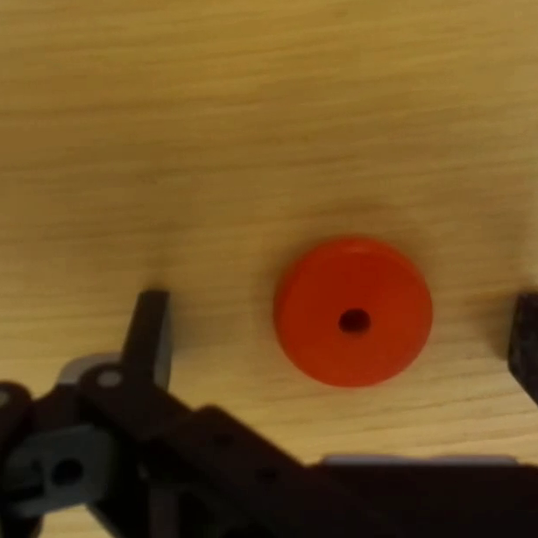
Edge to edge, the orange circle spans 4 cm.
Looking through the camera, the orange circle is about 15 cm away.
